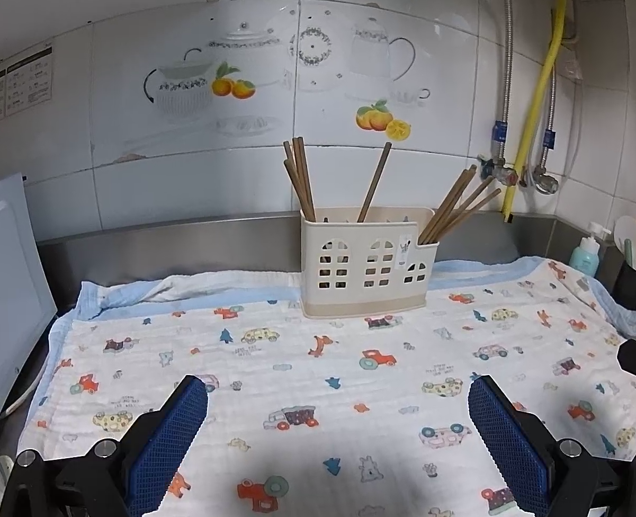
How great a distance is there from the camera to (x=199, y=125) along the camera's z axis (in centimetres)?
44.3

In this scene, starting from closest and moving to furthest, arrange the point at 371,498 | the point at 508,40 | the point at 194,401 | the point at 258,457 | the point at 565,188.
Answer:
1. the point at 194,401
2. the point at 371,498
3. the point at 258,457
4. the point at 508,40
5. the point at 565,188

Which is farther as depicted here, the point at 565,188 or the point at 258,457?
the point at 565,188

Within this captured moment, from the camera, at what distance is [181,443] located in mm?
84

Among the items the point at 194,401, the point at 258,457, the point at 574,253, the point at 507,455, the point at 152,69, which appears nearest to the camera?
the point at 507,455

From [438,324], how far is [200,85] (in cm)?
50.0

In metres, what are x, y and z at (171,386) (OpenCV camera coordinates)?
(-0.169, 0.141, 0.323)

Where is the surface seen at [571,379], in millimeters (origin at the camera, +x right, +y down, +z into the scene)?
(345, 157, 322)

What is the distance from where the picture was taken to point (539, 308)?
471 millimetres

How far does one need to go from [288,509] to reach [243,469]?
0.186 feet

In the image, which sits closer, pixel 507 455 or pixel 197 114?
pixel 507 455

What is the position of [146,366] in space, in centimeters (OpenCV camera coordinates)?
(-21.4, 12.8, 34.8)

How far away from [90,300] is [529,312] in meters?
0.740

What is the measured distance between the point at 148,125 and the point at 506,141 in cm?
65.5

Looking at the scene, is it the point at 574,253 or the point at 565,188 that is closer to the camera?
the point at 574,253

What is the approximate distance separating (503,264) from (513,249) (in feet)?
0.154

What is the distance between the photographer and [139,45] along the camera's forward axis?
0.360 meters

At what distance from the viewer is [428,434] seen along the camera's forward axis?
10.84 inches

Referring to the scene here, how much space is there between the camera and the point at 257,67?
0.425 metres

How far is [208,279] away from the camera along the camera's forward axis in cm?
49.0

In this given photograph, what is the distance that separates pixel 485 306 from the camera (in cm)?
48.7

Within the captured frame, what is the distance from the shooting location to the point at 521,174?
1.965ft

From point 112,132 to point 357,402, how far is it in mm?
512
